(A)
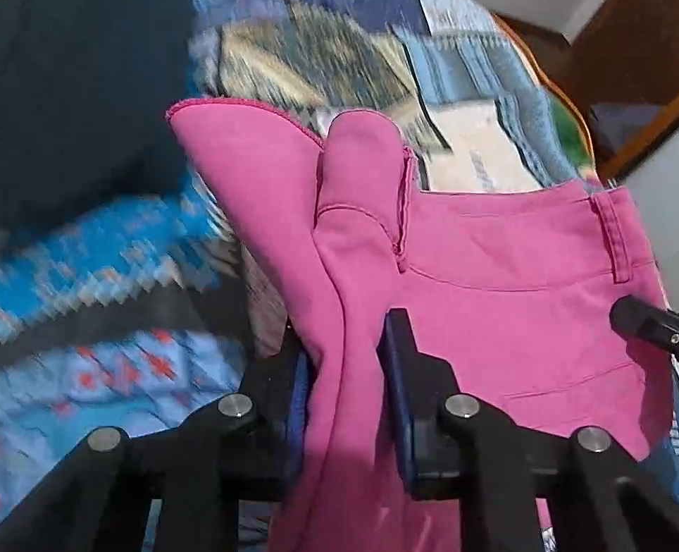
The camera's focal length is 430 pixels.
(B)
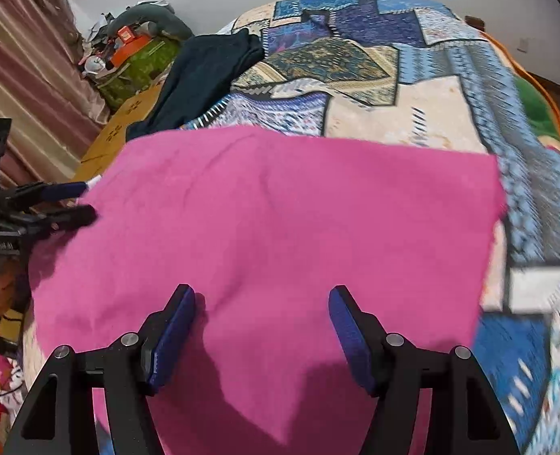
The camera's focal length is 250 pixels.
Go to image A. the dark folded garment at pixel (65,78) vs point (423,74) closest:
The dark folded garment at pixel (65,78).
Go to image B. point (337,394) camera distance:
8.6 centimeters.
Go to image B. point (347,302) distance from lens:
9.6 centimeters.
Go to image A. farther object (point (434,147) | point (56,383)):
Point (434,147).
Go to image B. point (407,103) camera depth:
24.2 centimeters.
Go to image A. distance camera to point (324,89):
34.3 centimeters.
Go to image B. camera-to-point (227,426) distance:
8.0 centimeters.
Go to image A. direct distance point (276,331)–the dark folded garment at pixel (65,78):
26.2 centimeters.
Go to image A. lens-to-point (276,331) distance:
20.9 centimeters.
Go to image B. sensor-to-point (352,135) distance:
21.9 centimeters.
